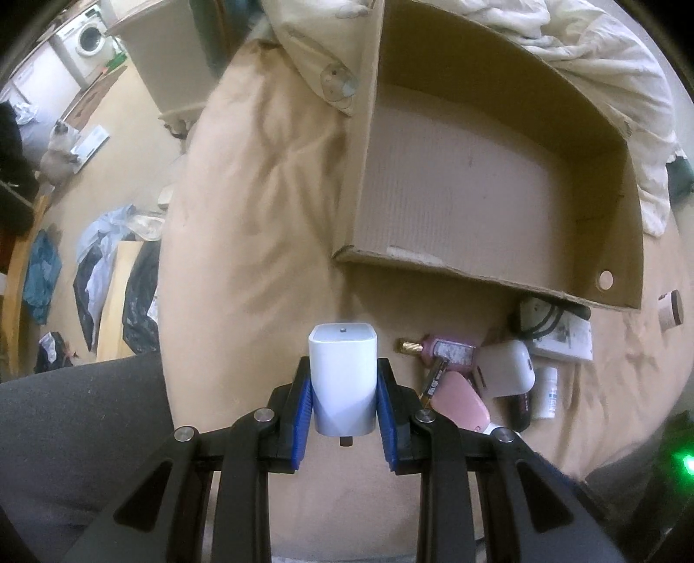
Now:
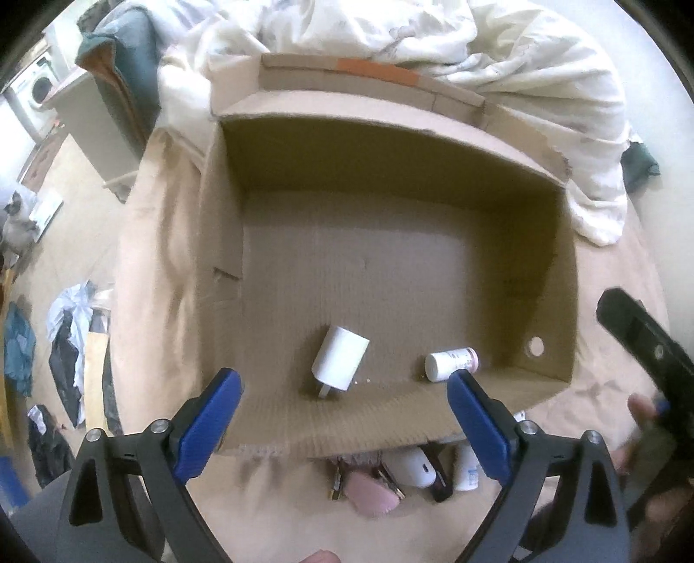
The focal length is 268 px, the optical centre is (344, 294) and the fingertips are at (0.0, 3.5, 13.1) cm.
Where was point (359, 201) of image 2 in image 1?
[464, 112]
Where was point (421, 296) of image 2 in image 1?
[514, 203]
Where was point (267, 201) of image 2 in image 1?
[388, 89]
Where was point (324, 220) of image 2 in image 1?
[436, 117]
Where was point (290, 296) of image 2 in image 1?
[403, 167]
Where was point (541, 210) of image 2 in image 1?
[609, 160]
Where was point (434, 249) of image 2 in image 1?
[525, 169]
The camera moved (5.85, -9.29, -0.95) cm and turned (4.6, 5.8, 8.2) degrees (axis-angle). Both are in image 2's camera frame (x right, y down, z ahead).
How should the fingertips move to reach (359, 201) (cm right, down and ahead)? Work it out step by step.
Match in image 1: (464, 112)
Lens distortion: too large to triangulate
Estimated depth: about 23.3 cm
Right of the camera: about 1.4 cm
Down from the camera: about -8.5 cm
Offset = (right, down, depth) - fingertips = (1.4, -8.5, 23.3) - (0.0, 3.5, 13.1) = (1.4, -12.0, 10.2) cm
Would the fingertips close on that exact spot? no
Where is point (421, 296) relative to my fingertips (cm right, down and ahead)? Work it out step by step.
Match in image 1: (514, 203)
Lens distortion: too large to triangulate
Estimated depth: about 24.4 cm
Right of the camera: about 7.2 cm
Down from the camera: about 0.2 cm
Offset = (right, down, depth) - fingertips = (7.2, 0.2, 24.4) - (0.0, 3.5, 13.1) = (7.2, -3.3, 11.3) cm
Would the fingertips close on that exact spot? no
